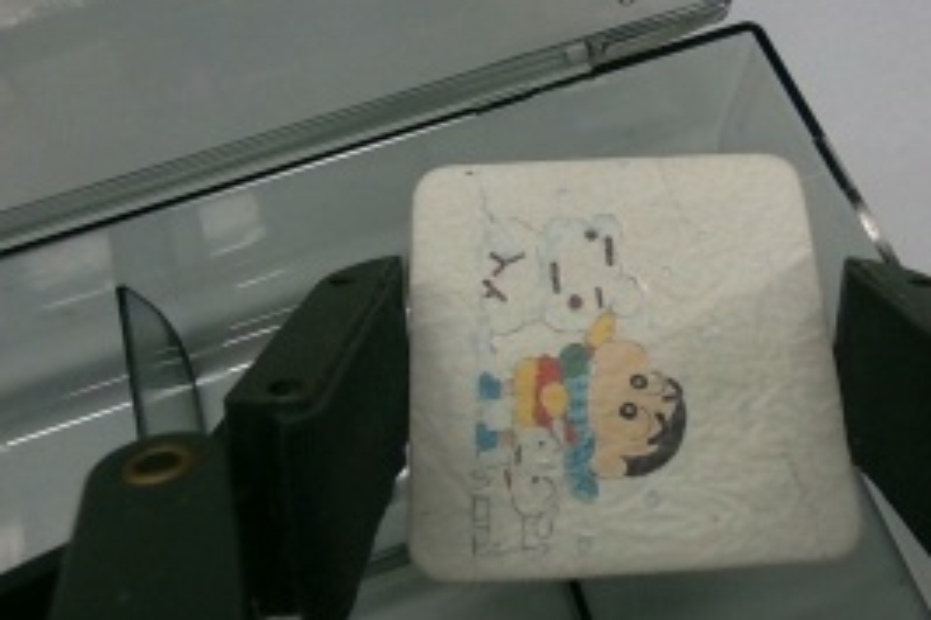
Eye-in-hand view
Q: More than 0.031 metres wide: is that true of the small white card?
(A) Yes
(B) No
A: A
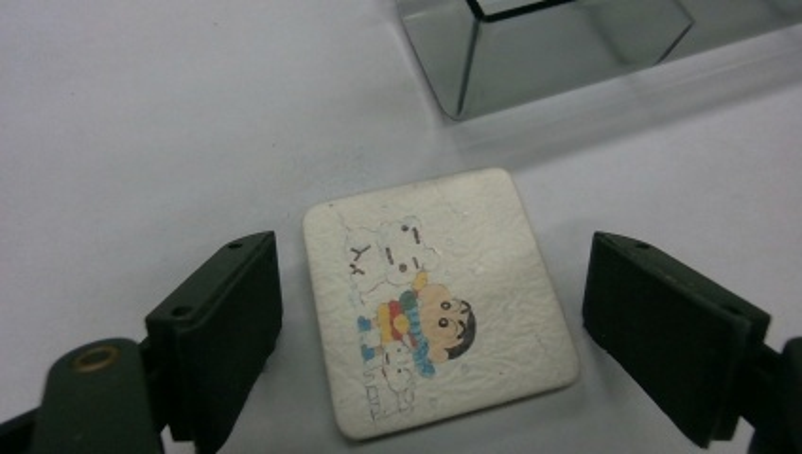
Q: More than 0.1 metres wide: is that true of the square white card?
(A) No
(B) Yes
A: A
